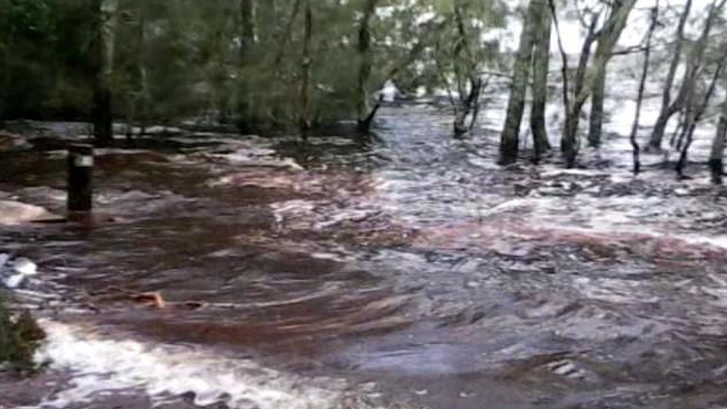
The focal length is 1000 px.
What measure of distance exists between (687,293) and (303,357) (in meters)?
4.88

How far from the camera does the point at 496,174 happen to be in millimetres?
22887

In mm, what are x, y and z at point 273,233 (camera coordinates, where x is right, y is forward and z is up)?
(-1207, 13509, -393)

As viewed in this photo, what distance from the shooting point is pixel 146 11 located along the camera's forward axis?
2863 cm

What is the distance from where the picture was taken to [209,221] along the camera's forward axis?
47.0 feet

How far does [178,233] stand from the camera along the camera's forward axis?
13146mm

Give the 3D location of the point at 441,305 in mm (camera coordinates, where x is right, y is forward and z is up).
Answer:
(769, 9747, -993)

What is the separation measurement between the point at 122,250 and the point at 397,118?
95.4ft

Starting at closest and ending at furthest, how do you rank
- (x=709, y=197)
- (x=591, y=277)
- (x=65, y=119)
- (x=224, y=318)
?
(x=224, y=318) < (x=591, y=277) < (x=709, y=197) < (x=65, y=119)

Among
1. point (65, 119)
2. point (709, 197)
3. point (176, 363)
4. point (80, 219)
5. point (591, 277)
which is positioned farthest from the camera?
point (65, 119)

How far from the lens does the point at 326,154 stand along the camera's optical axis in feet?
83.6

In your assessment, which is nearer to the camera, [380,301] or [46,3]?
[380,301]

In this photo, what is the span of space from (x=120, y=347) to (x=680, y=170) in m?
19.0

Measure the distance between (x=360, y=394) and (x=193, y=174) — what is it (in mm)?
13630

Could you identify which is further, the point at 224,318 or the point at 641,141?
the point at 641,141

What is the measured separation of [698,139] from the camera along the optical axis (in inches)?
1404

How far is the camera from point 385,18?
110 ft

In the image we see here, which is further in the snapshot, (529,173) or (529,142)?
(529,142)

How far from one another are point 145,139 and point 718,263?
1766 centimetres

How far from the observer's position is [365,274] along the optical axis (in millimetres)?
11010

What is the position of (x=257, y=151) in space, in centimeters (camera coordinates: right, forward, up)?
(-268, 2542, 135)

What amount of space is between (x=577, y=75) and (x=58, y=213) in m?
16.6

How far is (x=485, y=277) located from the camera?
1112 cm
